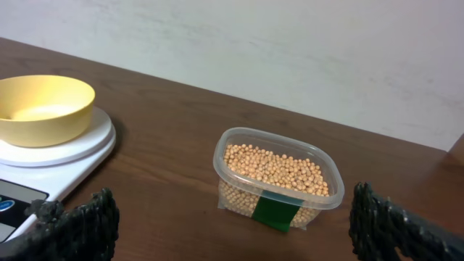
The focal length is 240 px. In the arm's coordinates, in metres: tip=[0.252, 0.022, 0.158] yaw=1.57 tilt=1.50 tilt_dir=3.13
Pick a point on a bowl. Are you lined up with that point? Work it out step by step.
Bowl: pixel (46, 101)
Going straight down, the gripper lands: below the image
Gap right in the image ≈ -0.246 m
Gap up in the image ≈ 0.236 m
Image right, in the arm's axes = (cos(yaw), sin(yaw)) = (cos(1.57), sin(1.57)) = (0.001, 1.000)
Image up, in the arm's axes = (-sin(yaw), cos(yaw)) = (-1.000, 0.001)
Move = gap right × image right + gap up × image up = -0.246 × (0.001, 1.000) + 0.236 × (-1.000, 0.001) = (-0.236, -0.246) m
New position = tip + move = (0.252, 0.022) + (-0.236, -0.246) = (0.016, -0.224) m
Length of the move = √((-0.236)² + (-0.246)²) = 0.341 m
Lined up (within 0.02 m)? 0.341 ≥ 0.02, so no
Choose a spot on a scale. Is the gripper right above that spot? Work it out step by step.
Scale: pixel (42, 171)
Going straight down, the gripper lands: below the image
Gap right in the image ≈ -0.196 m
Gap up in the image ≈ 0.144 m
Image right, in the arm's axes = (cos(yaw), sin(yaw)) = (cos(1.57), sin(1.57)) = (0.001, 1.000)
Image up, in the arm's axes = (-sin(yaw), cos(yaw)) = (-1.000, 0.001)
Move = gap right × image right + gap up × image up = -0.196 × (0.001, 1.000) + 0.144 × (-1.000, 0.001) = (-0.144, -0.196) m
New position = tip + move = (0.252, 0.022) + (-0.144, -0.196) = (0.108, -0.174) m
Length of the move = √((-0.144)² + (-0.196)²) = 0.243 m
Lined up (within 0.02 m)? 0.243 ≥ 0.02, so no
